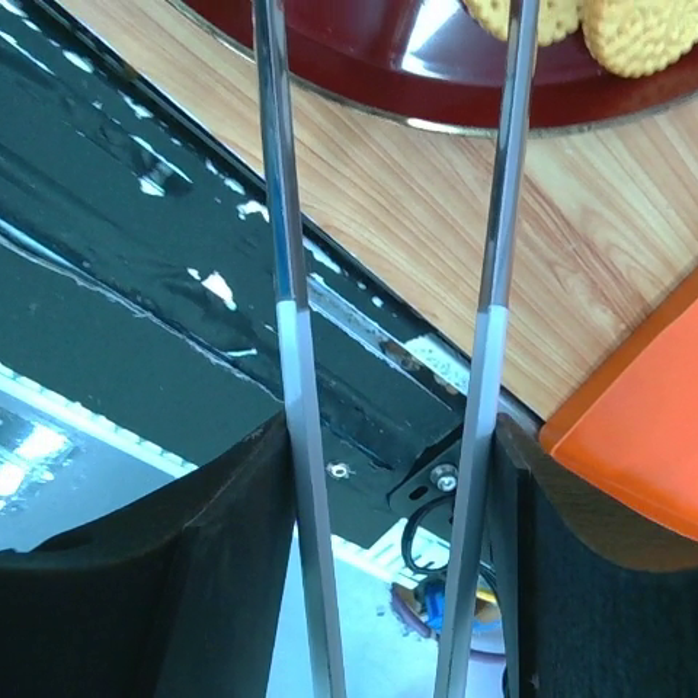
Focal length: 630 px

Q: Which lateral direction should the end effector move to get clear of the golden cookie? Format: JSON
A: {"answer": "left"}
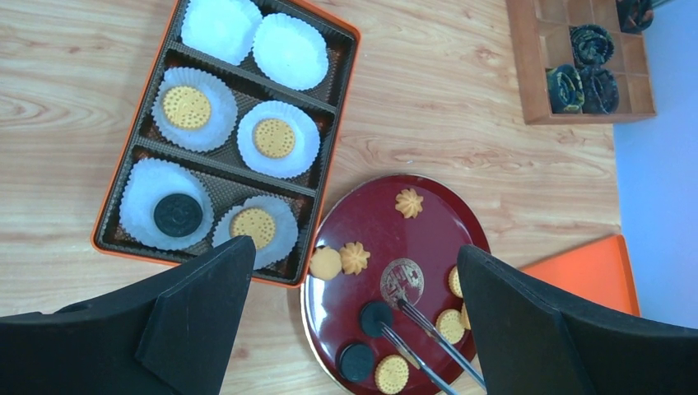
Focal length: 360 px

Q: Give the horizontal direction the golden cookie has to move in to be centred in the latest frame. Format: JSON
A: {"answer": "right"}
